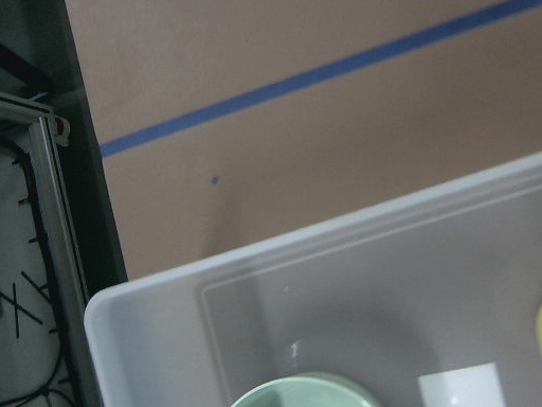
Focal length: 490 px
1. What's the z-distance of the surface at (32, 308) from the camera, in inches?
50.5 inches.
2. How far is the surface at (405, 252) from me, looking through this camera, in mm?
306 millimeters.
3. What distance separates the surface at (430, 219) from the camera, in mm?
302 millimeters.
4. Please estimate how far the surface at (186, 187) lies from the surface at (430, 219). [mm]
166 millimeters.
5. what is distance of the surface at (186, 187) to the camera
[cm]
34.9 centimeters.
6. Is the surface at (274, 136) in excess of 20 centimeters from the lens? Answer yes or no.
Yes.
